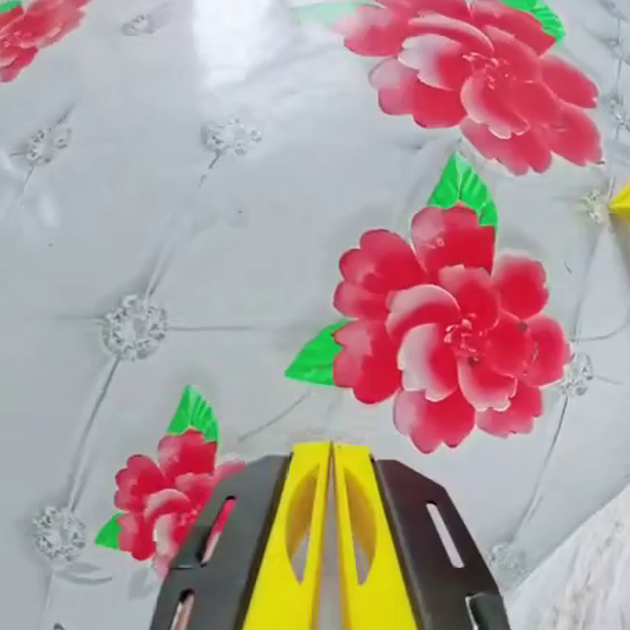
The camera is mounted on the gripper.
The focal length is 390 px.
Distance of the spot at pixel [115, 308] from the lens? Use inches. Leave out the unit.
7.9
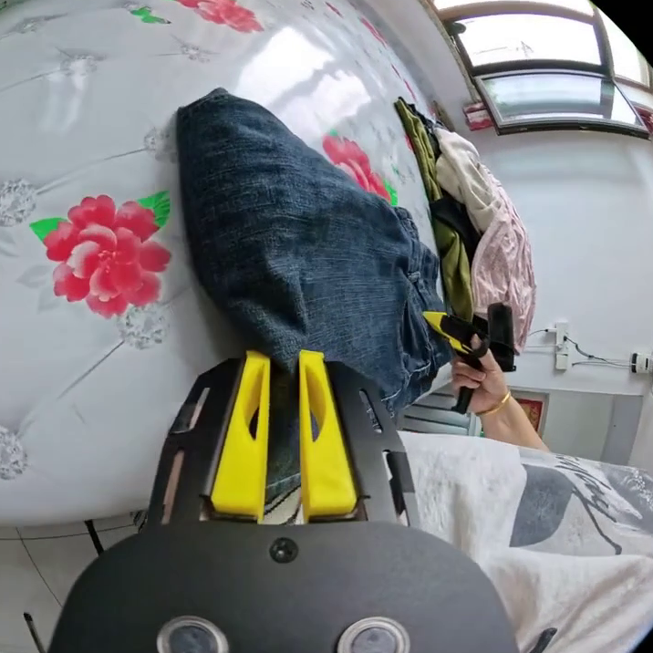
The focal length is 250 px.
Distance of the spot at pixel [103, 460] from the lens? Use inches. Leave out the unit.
4.2
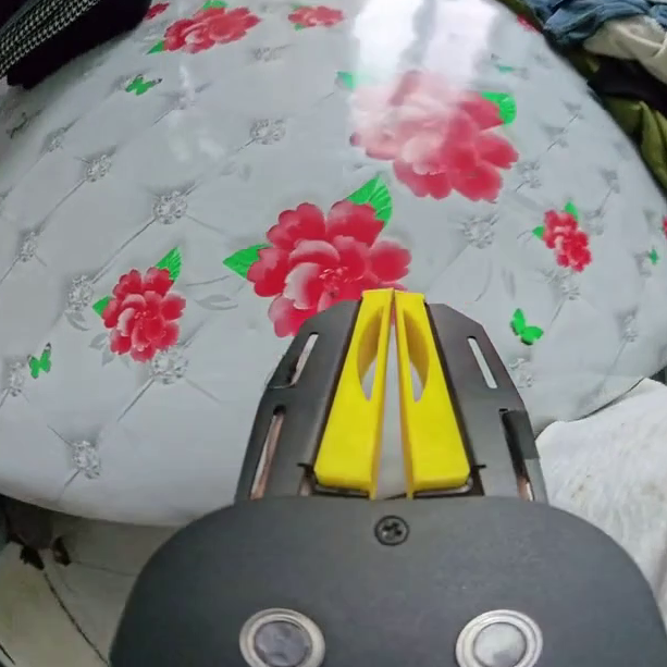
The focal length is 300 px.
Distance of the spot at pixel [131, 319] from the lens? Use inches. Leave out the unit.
9.8
